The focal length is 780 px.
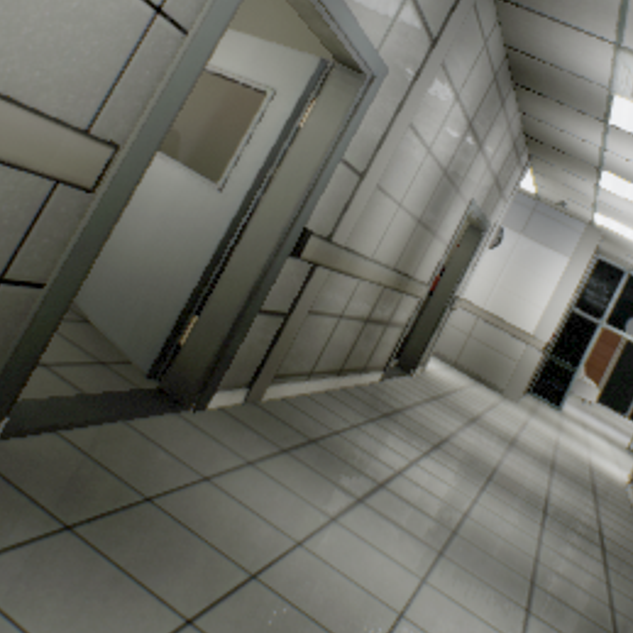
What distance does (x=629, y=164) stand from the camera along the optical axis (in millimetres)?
8002

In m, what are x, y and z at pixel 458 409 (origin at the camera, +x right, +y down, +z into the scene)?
(1.71, 1.02, 9.55)

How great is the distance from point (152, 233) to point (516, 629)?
9.49ft

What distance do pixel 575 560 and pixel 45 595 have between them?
4225mm

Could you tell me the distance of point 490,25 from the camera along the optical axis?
571cm

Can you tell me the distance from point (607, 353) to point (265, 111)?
26.5 m

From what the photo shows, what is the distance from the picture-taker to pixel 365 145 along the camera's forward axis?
4.74 m

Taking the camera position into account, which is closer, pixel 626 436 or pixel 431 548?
pixel 431 548

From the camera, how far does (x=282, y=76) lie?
4.45 metres

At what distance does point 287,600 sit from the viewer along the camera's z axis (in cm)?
306

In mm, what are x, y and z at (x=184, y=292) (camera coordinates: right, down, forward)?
(-721, -173, 4495)

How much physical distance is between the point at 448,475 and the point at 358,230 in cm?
201

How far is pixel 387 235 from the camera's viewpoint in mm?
6155

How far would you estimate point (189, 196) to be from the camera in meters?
4.71

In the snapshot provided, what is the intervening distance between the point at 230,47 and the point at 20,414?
105 inches

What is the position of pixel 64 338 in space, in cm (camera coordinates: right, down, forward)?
(-137, 7, 454)

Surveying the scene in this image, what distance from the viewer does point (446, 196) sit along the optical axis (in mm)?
7228

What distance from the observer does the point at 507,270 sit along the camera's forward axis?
13674mm

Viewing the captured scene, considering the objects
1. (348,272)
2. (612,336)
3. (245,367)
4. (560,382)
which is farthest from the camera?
(612,336)

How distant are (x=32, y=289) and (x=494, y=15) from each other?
4.37 m

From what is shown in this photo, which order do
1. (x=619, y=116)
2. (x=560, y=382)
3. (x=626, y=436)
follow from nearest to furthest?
(x=619, y=116) < (x=560, y=382) < (x=626, y=436)

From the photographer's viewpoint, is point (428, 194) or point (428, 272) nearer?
point (428, 194)

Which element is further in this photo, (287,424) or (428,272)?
(428,272)
